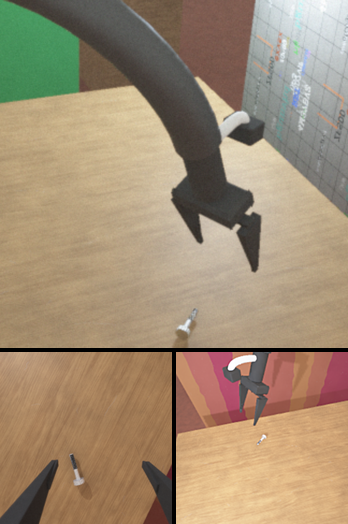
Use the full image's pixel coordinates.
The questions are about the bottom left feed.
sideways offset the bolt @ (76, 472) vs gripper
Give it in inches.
1.3 in to the left
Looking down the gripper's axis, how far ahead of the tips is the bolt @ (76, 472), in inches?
3.7 in
